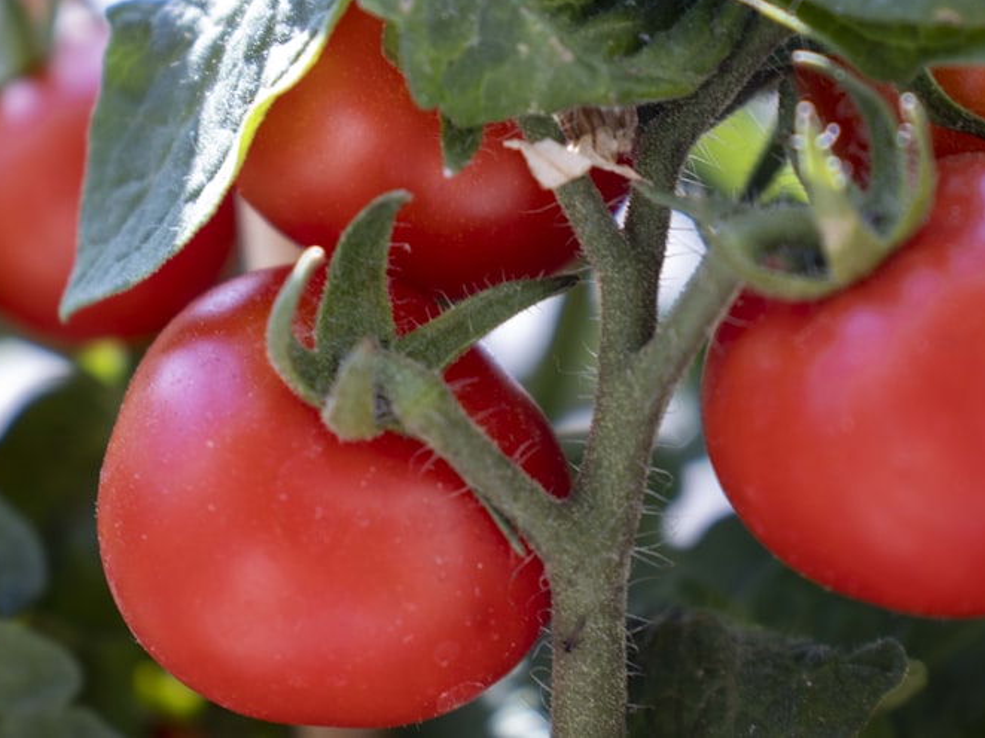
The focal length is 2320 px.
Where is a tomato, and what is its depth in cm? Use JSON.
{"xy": [964, 402], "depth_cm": 22.3}
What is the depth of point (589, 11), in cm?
25.0
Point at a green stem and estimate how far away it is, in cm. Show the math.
Pixel: (470, 451)
Endpoints: (368, 348), (570, 552)
Span in pixels = √((570 - 368)² + (552 - 348)²) = 287 px
True span ≈ 3.0 cm
Distance from the camera = focal length · true span / span in pixels = 2320 · 3.0 / 287 = 24.3 cm
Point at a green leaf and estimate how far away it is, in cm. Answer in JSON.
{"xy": [247, 12], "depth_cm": 26.6}
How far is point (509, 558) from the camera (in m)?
0.26
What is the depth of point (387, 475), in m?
0.25
